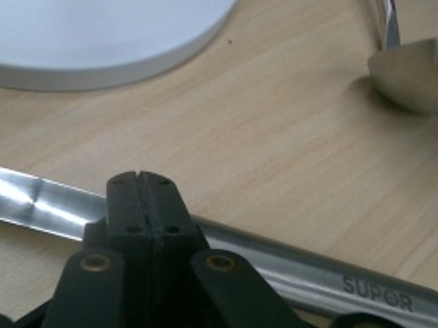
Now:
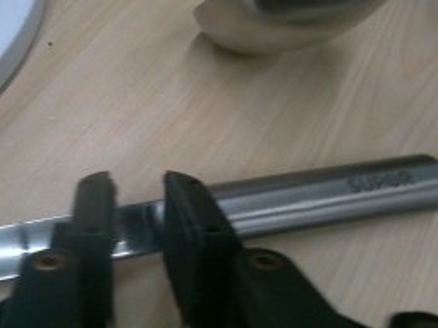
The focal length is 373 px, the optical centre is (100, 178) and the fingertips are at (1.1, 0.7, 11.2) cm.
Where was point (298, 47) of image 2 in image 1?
out of view
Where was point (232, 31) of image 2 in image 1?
[409, 81]
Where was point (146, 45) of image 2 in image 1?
[311, 72]
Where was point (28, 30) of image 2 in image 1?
[218, 24]
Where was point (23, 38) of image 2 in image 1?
[213, 30]
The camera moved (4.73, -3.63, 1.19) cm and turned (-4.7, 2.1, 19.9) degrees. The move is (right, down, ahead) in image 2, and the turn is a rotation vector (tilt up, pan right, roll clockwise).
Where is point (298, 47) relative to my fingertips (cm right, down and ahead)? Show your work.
Match in image 1: out of view, so can't triangulate
Depth ≈ 13.6 cm
Right of the camera = (x − centre x) × depth / focal length = (298 − 100) × 13.6 / 373 = 7.2 cm
Down from the camera = (y − centre y) × depth / focal length = (47 − 178) × 13.6 / 373 = -4.8 cm
From the fingertips = (right, down, depth) − fingertips = (7.2, -4.8, 13.6) − (1.1, 0.7, 11.2) = (6.1, -5.5, 2.4) cm
Is that point where the fingertips would close? no
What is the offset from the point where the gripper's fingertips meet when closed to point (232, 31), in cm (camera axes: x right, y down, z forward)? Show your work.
Match in image 1: (409, 81)
Lens distortion: small
Without the rotation = (409, 81) rotated by (4.7, -2.1, -19.9) degrees = (341, -48)
Shift in x = 341 − 232 = 109 px
Pixels from centre = 341 − 100 = 241 px
Depth = (focal length × move right − pixels from centre × move ahead) / shift = (373 × 4.73 − 241 × 1.19) / 109 = (1764.29 − 286.79) / 109 = 1477.5 / 109 = 13.6 cm
Right of the camera = (x − centre x) × depth / focal length = (232 − 100) × 13.6 / 373 = 4.8 cm
Down from the camera = (y − centre y) × depth / focal length = (31 − 178) × 13.6 / 373 = -5.4 cm
From the fingertips = (right, down, depth) − fingertips = (4.8, -5.4, 13.6) − (1.1, 0.7, 11.2) = (3.7, -6.1, 2.4) cm
Is that point where the fingertips would close? no
